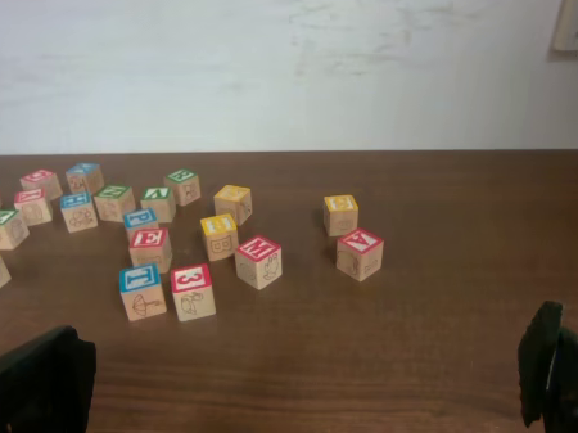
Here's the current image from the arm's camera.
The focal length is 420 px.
(1) To pick up the pale block at (359, 244), how wide is it across? Measure in cm.
Solution: 4.0 cm
(2) Depth reading at the yellow block at (218, 225)? Measure in cm.
Solution: 39.9 cm
